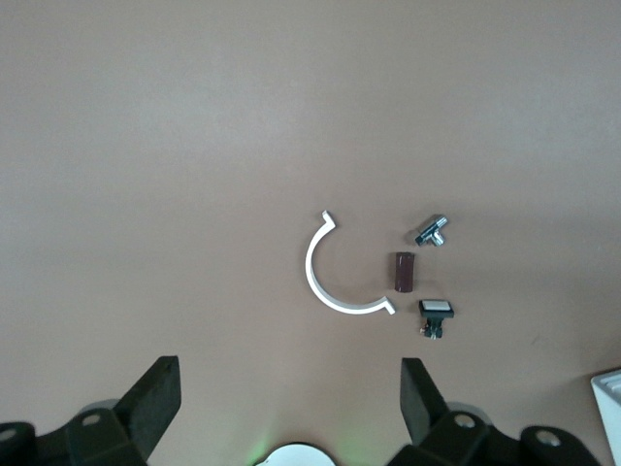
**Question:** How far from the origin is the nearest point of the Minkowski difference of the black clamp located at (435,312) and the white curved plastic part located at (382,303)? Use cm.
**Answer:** 4.0 cm.

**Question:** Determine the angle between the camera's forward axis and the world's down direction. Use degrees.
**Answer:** 13 deg.

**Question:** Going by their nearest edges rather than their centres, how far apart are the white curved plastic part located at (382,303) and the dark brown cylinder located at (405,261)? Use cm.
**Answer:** 2.2 cm.

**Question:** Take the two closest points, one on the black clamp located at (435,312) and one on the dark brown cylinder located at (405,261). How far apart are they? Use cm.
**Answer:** 2.8 cm.

